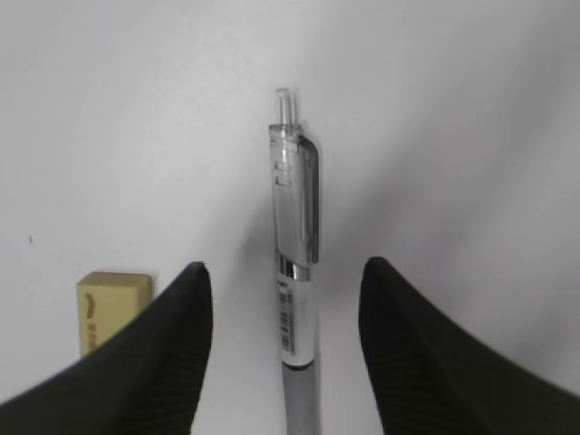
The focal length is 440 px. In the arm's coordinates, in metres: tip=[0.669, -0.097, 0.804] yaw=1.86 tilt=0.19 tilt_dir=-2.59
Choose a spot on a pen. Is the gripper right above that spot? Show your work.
Pen: pixel (293, 153)
Spot straight below the gripper: (290, 250)
Gap right in the picture ≈ 0.002 m
Gap up in the picture ≈ 0.034 m
Picture right, in the arm's axes = (cos(yaw), sin(yaw)) = (cos(1.86), sin(1.86)) = (-0.285, 0.958)
Picture up, in the arm's axes = (-sin(yaw), cos(yaw)) = (-0.958, -0.285)
Move = gap right × picture right + gap up × picture up = 0.002 × (-0.285, 0.958) + 0.034 × (-0.958, -0.285) = (-0.033, -0.008) m
Goal = tip + move = (0.669, -0.097) + (-0.033, -0.008) = (0.636, -0.105) m
Distance to move = √((-0.033)² + (-0.008)²) = 0.034 m
Lined up (within 0.02 m)? 0.034 ≥ 0.02, so no
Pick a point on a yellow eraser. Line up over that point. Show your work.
Yellow eraser: pixel (111, 298)
Spot straight below the gripper: (290, 250)
Gap right in the picture ≈ -0.060 m
Gap up in the picture ≈ -0.016 m
Picture right, in the arm's axes = (cos(yaw), sin(yaw)) = (cos(1.86), sin(1.86)) = (-0.285, 0.958)
Picture up, in the arm's axes = (-sin(yaw), cos(yaw)) = (-0.958, -0.285)
Move = gap right × picture right + gap up × picture up = -0.060 × (-0.285, 0.958) + (-0.016) × (-0.958, -0.285) = (0.032, -0.053) m
Goal = tip + move = (0.669, -0.097) + (0.032, -0.053) = (0.701, -0.150) m
Distance to move = √(0.032² + (-0.053)²) = 0.062 m
Lined up before moving (within 0.02 m)? 0.062 ≥ 0.02, so no
